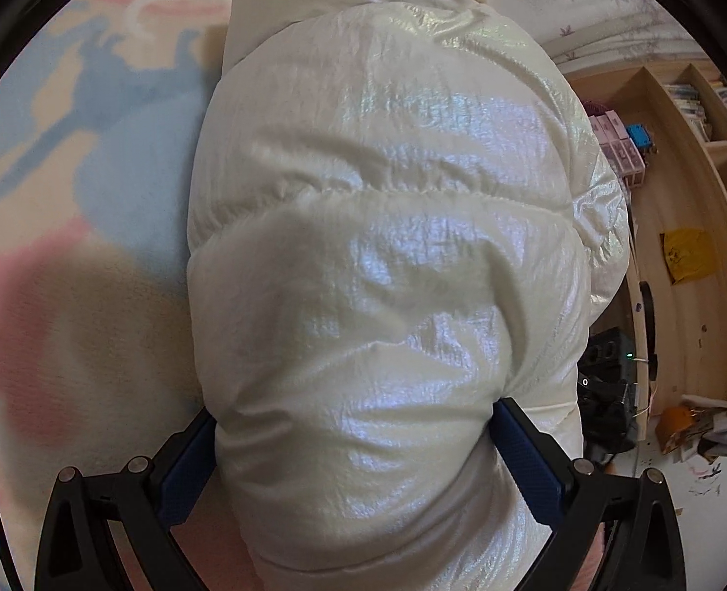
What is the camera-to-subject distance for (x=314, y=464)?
0.066 meters

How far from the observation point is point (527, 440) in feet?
0.258

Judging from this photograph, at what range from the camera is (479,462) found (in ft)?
0.296

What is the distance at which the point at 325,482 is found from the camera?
65 millimetres

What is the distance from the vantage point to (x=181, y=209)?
93mm

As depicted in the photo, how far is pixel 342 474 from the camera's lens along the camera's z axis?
0.066 meters

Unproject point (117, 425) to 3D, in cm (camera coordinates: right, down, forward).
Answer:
(-7.4, 3.7, 6.2)

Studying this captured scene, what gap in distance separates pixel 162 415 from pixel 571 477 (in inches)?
4.99

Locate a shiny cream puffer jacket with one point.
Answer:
(385,288)

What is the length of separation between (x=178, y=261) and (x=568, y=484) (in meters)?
0.140

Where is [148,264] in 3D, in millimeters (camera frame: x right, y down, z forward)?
(-72, -12, 82)

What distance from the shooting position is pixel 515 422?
0.287 ft

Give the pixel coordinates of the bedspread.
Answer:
(68, 205)

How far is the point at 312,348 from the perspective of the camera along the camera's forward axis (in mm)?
71
